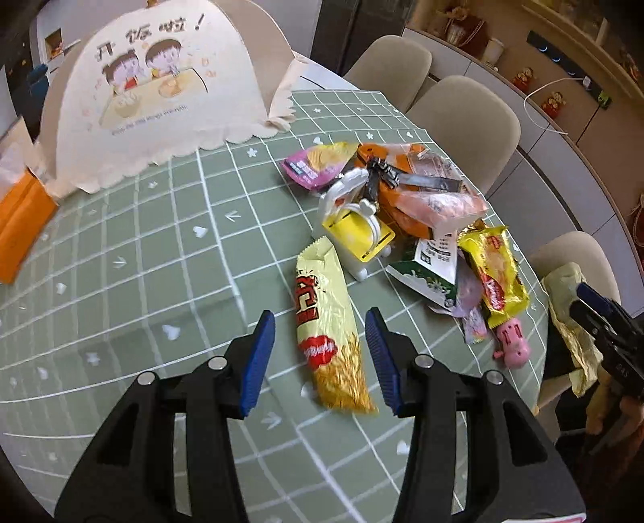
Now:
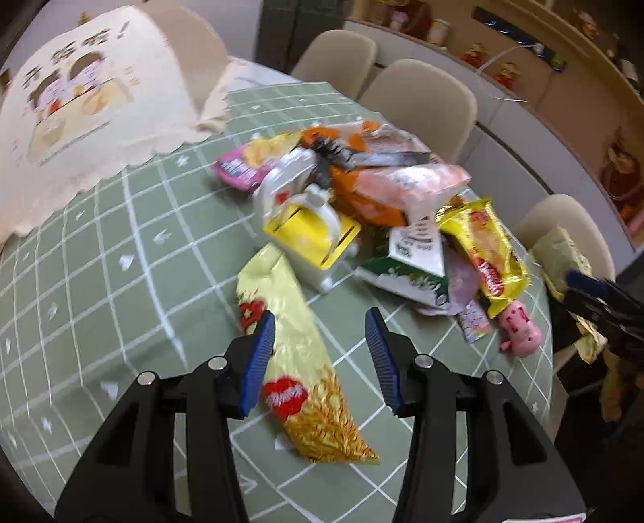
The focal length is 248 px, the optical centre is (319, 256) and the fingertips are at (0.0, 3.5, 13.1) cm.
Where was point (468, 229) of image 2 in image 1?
[483, 249]
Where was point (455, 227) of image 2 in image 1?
[473, 246]
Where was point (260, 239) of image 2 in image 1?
[318, 231]
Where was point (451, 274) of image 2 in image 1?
[461, 284]
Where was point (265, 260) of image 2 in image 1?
[320, 248]
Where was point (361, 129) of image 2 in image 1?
[408, 151]
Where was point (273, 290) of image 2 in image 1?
[324, 271]
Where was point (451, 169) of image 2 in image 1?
[474, 199]
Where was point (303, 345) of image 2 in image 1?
[340, 315]
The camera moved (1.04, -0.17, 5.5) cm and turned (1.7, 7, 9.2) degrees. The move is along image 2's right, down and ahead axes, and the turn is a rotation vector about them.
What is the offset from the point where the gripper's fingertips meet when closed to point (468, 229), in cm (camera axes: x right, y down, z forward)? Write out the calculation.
Match in image 1: (483, 249)
Lens distortion: too large to triangulate
Estimated depth ≈ 21.6 cm
Right of the camera ≈ 15.0 cm
Down from the camera ≈ -2.8 cm
From the fingertips = (right, down, depth) − fingertips = (15.0, -2.8, 21.6) − (0.0, 3.5, 13.1) = (15.0, -6.3, 8.5) cm
Would the fingertips close on that exact spot? no
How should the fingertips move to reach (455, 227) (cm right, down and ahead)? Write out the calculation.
Match in image 1: (473, 246)
Lens distortion: too large to triangulate
Estimated depth ≈ 21.3 cm
Right of the camera ≈ 13.3 cm
Down from the camera ≈ -2.9 cm
From the fingertips = (right, down, depth) − fingertips = (13.3, -2.9, 21.3) − (0.0, 3.5, 13.1) = (13.3, -6.4, 8.2) cm
Would the fingertips close on that exact spot? no
